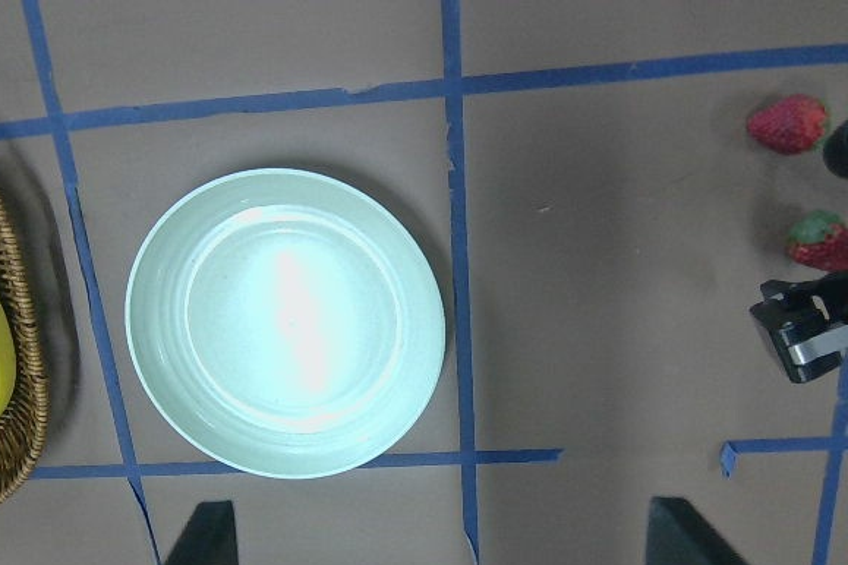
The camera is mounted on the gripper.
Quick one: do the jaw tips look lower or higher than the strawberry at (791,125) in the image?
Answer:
Lower.
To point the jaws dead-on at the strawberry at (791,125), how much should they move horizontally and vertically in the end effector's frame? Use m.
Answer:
Right 0.194 m / up 0.113 m.
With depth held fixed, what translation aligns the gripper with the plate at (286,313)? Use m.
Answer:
Left 0.084 m / up 0.004 m.
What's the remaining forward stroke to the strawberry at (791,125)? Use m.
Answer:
Around 0.233 m.
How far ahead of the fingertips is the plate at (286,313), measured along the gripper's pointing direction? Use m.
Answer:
Around 0.277 m.
